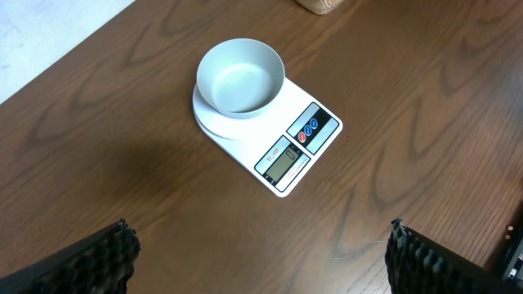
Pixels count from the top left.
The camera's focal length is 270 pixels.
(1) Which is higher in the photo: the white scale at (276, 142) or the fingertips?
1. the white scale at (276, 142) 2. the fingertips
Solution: 1
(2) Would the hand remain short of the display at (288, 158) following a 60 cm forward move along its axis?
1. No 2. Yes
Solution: 1
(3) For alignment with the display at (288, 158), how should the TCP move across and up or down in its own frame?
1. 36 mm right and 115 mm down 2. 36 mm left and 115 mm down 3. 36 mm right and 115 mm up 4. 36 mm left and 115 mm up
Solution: 1
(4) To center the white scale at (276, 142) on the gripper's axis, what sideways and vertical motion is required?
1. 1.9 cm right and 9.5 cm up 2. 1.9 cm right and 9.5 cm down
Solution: 2
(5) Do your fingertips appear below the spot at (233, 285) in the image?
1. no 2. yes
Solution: 1
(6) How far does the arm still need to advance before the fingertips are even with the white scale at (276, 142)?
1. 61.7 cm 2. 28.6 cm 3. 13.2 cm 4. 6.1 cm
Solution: 2
